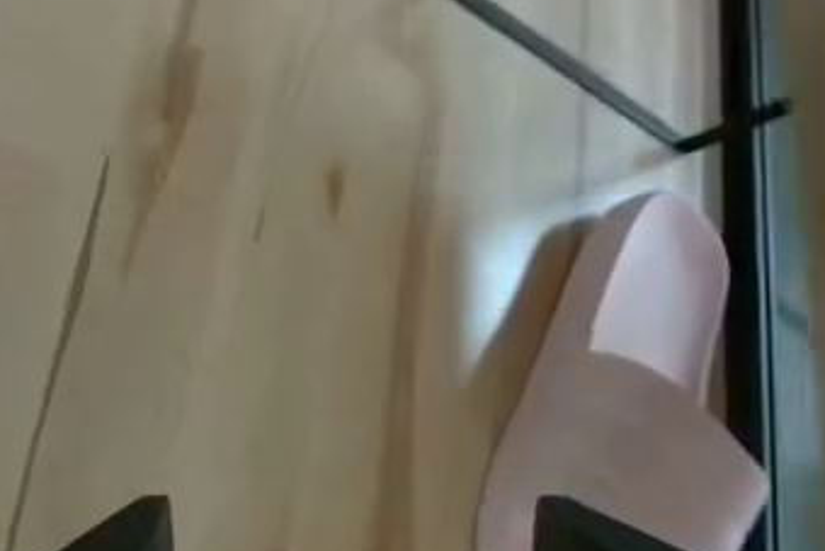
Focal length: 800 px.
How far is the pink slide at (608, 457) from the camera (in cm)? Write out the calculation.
Real size: about 10.0 cm
Edge pixels: (512, 417), (754, 517)
Apparent size = sqrt((754 - 512)^2 + (517 - 417)^2) = 262 px
Distance = focal length * real size / apparent size = 800 * 10.0 / 262 = 30.5 cm
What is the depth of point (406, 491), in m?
0.288
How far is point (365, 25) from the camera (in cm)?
31.7
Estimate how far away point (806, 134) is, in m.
0.194
